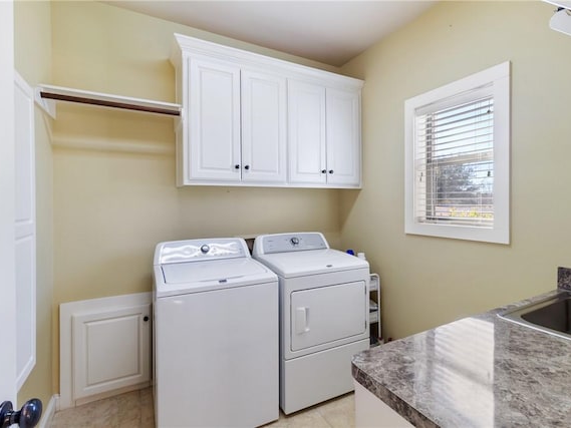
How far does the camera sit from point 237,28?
7.67 feet

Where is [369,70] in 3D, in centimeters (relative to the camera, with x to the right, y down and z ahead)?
(74, -126, 256)

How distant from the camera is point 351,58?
2769 mm

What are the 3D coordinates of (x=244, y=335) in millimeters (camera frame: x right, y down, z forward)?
(-237, 706, 1725)

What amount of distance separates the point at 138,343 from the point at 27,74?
1.78 metres

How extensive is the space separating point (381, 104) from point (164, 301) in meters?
2.17

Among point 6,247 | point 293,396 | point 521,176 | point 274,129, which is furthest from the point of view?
point 274,129

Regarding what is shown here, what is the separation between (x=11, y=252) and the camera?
2.16ft

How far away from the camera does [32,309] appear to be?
1542mm

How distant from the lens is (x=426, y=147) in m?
2.12

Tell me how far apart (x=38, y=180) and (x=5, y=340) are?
142 cm

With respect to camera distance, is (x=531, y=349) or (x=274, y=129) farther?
(x=274, y=129)

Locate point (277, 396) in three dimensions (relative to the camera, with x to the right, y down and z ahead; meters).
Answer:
(-0.05, 1.13, 1.83)

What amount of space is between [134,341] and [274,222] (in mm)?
1399

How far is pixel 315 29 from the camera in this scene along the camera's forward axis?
7.58 feet

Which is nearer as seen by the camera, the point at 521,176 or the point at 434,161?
the point at 521,176

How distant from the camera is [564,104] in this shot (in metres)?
1.39

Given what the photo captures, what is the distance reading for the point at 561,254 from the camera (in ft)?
4.64

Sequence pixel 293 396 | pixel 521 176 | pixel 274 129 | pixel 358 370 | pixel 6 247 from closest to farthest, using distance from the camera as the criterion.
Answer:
pixel 6 247 → pixel 358 370 → pixel 521 176 → pixel 293 396 → pixel 274 129

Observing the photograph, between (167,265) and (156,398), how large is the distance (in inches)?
30.1

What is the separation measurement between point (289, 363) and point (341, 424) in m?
0.48

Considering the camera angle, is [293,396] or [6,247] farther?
[293,396]

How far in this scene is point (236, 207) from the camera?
2.53 metres
